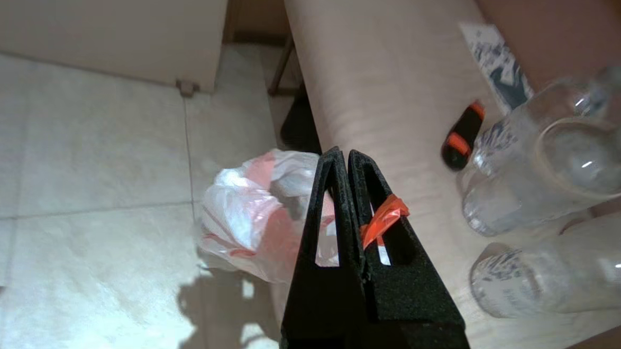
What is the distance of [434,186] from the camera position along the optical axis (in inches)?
16.93

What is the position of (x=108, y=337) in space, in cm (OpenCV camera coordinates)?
(-35.1, 28.3, 59.7)

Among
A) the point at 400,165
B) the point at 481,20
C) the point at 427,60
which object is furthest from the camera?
the point at 481,20

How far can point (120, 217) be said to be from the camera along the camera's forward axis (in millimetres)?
695

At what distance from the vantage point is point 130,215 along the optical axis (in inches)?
27.69

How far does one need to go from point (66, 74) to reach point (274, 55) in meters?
0.526

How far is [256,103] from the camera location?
3.050 feet

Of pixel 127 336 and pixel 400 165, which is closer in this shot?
pixel 400 165

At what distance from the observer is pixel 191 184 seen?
775 mm

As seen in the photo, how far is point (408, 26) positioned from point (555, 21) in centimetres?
23.7

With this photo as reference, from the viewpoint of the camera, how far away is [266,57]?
1014 mm

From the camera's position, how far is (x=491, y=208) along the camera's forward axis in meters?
0.402

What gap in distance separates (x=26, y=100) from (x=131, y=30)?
0.268 m

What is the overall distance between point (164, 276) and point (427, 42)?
65.0cm

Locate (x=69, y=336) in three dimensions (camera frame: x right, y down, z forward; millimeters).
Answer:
(-407, 274, 581)

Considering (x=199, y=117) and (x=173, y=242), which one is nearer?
(x=173, y=242)

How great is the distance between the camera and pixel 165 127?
0.808 metres

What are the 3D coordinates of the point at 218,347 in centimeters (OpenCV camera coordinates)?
(-17.4, 32.7, 64.4)

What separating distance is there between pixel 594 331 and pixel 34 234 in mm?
898

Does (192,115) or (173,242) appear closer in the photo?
(173,242)

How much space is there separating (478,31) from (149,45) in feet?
2.243

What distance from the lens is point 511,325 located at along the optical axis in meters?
0.380

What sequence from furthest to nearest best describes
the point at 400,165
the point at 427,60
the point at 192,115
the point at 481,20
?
the point at 192,115, the point at 481,20, the point at 427,60, the point at 400,165
